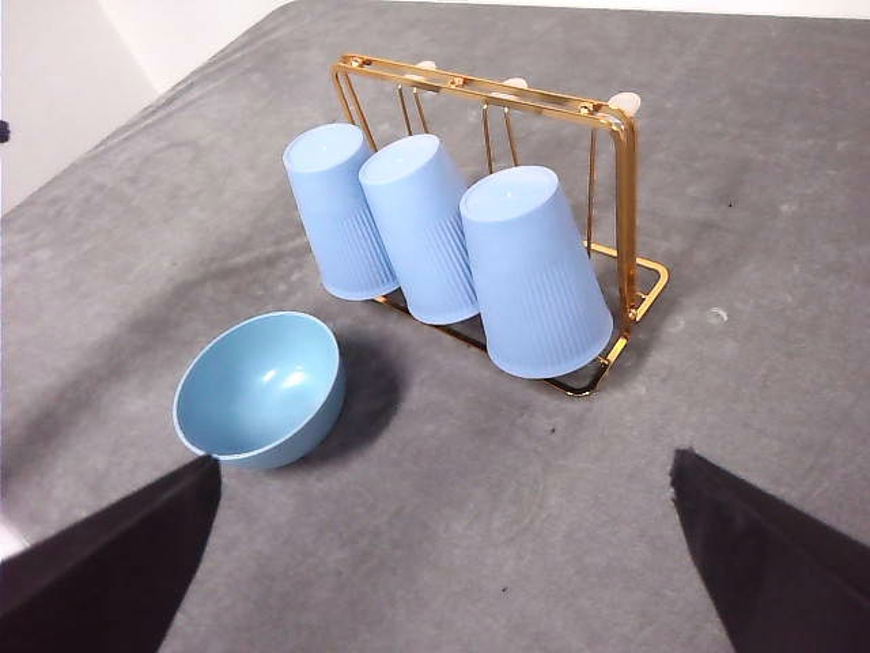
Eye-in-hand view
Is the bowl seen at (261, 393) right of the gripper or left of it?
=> left
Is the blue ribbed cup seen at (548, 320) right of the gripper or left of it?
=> right
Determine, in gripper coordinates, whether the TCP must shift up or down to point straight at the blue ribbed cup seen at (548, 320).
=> down
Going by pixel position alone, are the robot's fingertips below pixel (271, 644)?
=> no
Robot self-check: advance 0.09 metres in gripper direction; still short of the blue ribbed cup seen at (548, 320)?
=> yes
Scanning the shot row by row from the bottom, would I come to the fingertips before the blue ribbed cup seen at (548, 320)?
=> yes
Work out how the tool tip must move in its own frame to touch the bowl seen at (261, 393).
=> left 0.140 metres, then down 0.145 metres, then forward 0.310 metres
